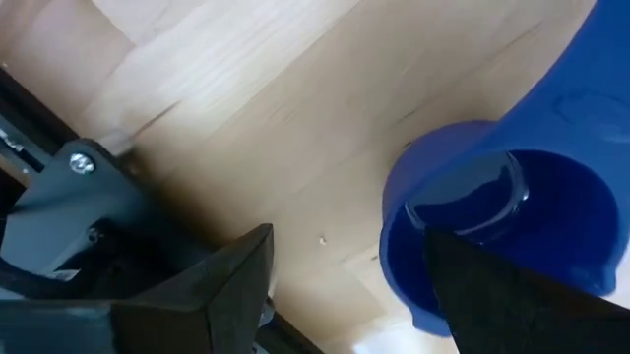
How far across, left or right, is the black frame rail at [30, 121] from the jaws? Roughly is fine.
14 cm to the left
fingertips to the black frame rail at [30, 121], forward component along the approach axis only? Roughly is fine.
4 cm
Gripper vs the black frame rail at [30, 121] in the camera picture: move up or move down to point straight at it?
up
